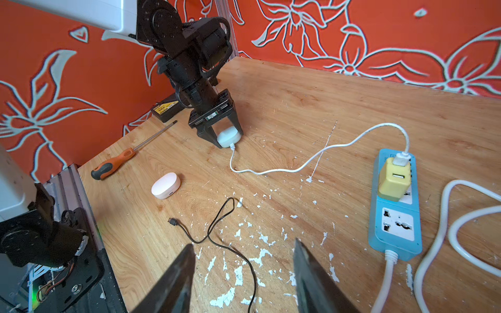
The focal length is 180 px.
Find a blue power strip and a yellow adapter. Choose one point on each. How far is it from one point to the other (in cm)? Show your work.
Blue power strip: at (394, 220), depth: about 24.3 cm
Yellow adapter: at (395, 174), depth: about 23.5 cm
Offset in the image plane: about 6.0 cm
Depth offset = 24.3 - 23.5 = 0.8 cm
Distance = sqrt(offset in the image plane^2 + depth offset^2) = sqrt(6.0^2 + 0.8^2) = 6.1 cm
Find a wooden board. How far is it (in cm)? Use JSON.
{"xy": [293, 102], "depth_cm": 50.7}
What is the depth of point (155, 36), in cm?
26.1
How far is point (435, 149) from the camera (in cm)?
32.5
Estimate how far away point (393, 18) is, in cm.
42.4
